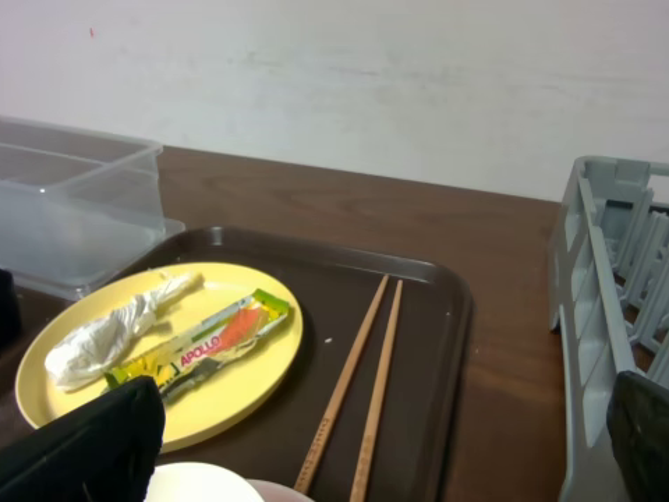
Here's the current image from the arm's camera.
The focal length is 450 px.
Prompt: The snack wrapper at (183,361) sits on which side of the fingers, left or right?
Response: left

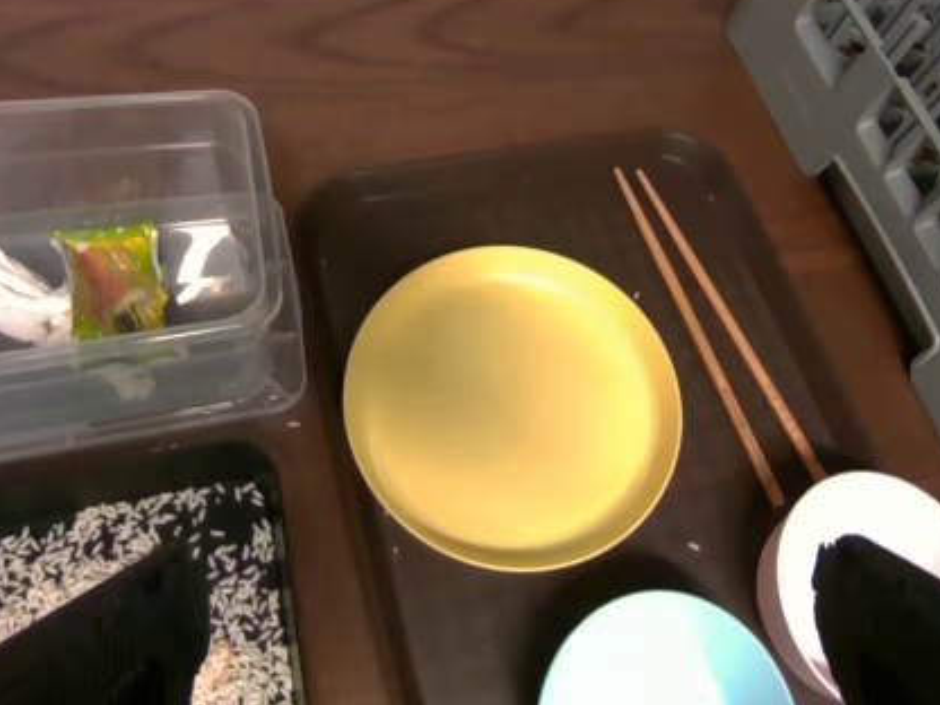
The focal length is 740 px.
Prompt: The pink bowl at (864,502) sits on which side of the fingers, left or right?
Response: right

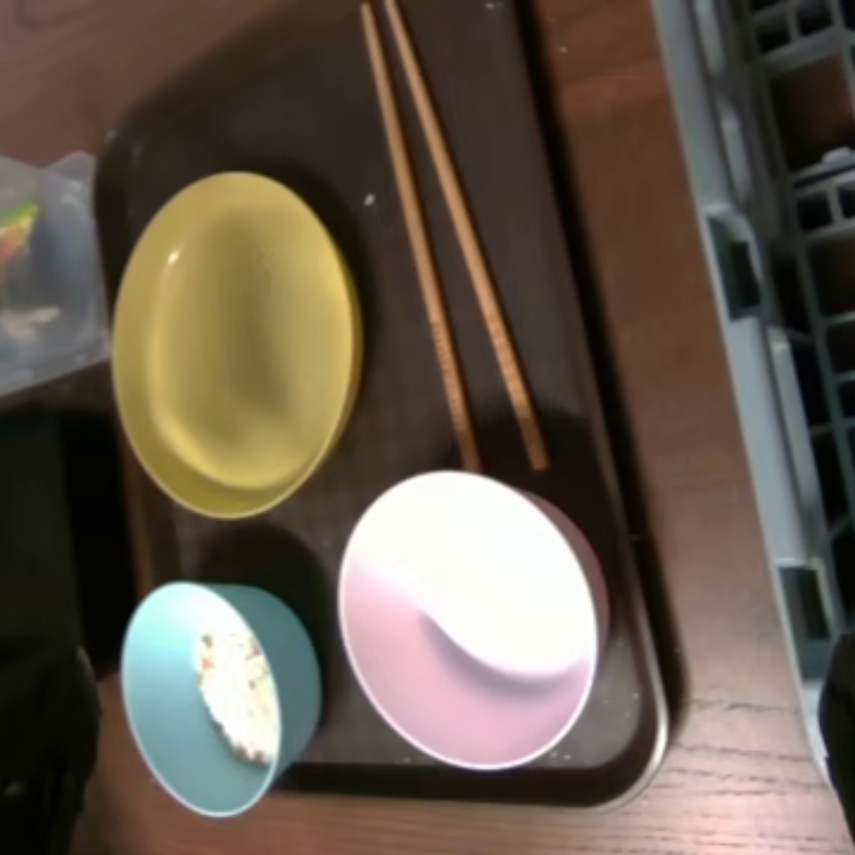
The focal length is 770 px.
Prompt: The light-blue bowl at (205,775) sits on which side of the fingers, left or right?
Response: left

